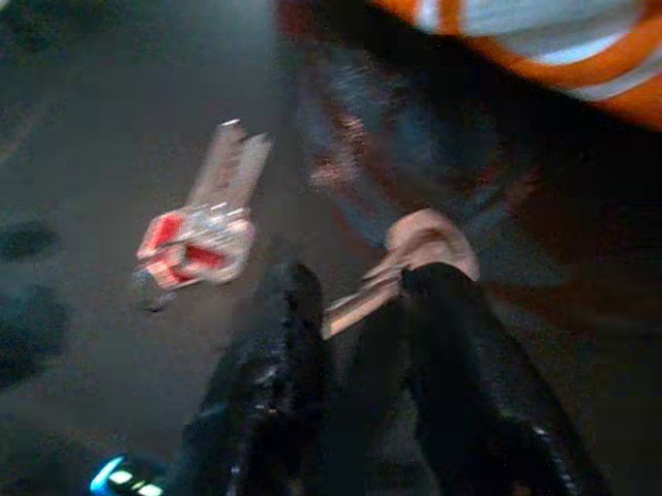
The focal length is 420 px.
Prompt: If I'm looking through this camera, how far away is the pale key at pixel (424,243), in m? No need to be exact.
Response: Estimated at 0.13 meters.

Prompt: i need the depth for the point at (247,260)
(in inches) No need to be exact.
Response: The camera is 5 inches from the point at (247,260).

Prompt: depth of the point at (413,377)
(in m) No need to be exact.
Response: Roughly 0.08 meters from the viewpoint.

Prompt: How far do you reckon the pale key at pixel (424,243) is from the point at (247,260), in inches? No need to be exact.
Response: Around 2 inches, point to point.

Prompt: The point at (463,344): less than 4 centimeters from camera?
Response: no

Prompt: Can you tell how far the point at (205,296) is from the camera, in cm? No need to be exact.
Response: The camera is 13 centimeters from the point at (205,296).

